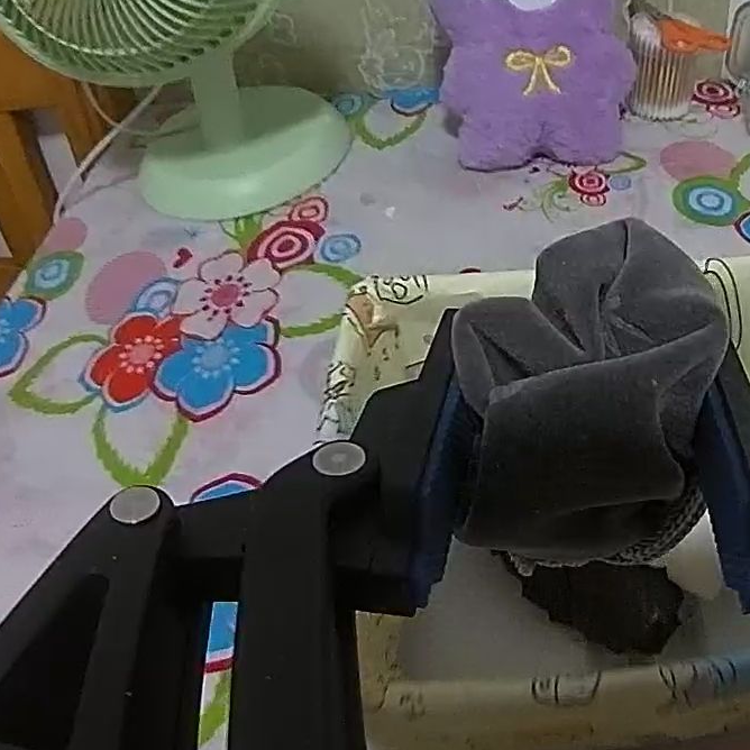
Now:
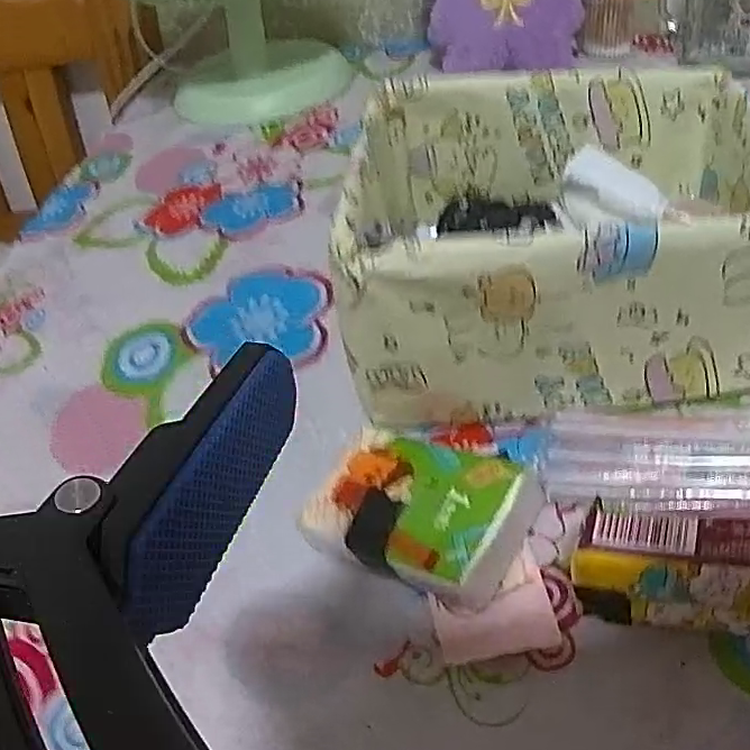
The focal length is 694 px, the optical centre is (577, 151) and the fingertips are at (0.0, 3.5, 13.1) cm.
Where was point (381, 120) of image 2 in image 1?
[361, 345]
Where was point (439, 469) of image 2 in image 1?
out of view
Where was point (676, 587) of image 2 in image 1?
out of view
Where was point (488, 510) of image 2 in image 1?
out of view
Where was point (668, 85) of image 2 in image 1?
out of view
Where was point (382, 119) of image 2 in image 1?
[363, 344]
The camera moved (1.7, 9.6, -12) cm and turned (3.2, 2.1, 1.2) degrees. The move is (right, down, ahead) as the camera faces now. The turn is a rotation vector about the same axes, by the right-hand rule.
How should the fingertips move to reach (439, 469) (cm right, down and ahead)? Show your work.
In image 1: out of view, so can't triangulate
Depth ≈ 21.6 cm
Right of the camera ≈ -4.7 cm
Down from the camera ≈ 10.9 cm
Offset = (right, down, depth) − fingertips = (-4.7, 10.9, 21.6) − (0.0, 3.5, 13.1) = (-4.7, 7.4, 8.5) cm
Between the fingers? no
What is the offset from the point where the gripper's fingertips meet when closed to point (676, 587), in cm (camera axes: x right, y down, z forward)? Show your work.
In image 1: out of view, so can't triangulate
Depth ≈ 17.4 cm
Right of the camera ≈ 2.9 cm
Down from the camera ≈ 12.9 cm
Offset = (right, down, depth) − fingertips = (2.9, 12.9, 17.4) − (0.0, 3.5, 13.1) = (2.9, 9.4, 4.3) cm
Between the fingers? no
